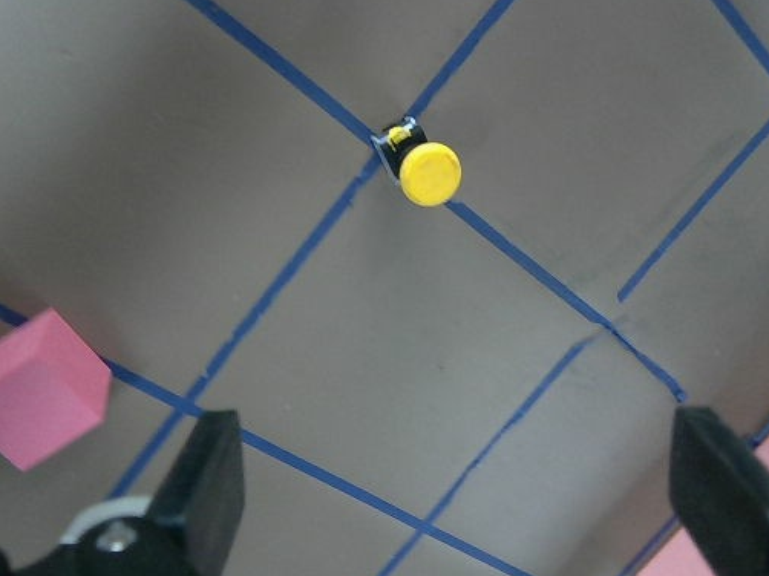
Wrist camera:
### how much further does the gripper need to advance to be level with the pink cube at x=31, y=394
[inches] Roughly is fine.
10

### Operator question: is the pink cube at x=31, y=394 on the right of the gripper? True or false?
false

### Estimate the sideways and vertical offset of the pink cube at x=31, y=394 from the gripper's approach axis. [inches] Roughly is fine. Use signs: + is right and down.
[-9, 4]

